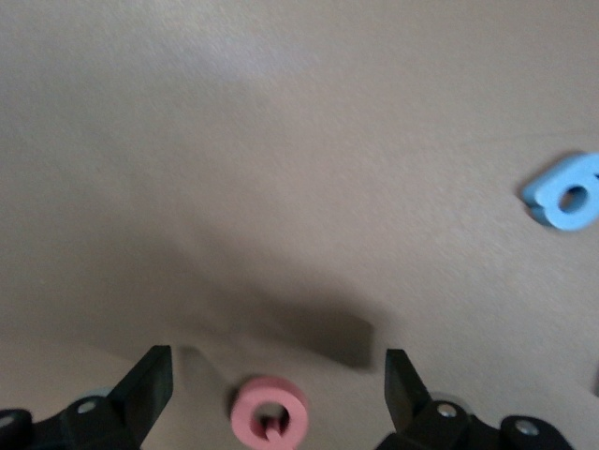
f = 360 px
Query: Q: distance between the spot at column 316, row 64 and the spot at column 393, row 336?
A. 54.4 cm B. 119.5 cm C. 11.3 cm D. 24.8 cm
Result: C
Query: Distance of the spot at column 298, row 320 from the lens?
A. 4.8 cm B. 8.5 cm C. 27.1 cm D. 15.2 cm
Result: D
Query: Is the separation between the spot at column 168, row 187 and the camera under 30 cm?
A. No B. Yes
Result: B
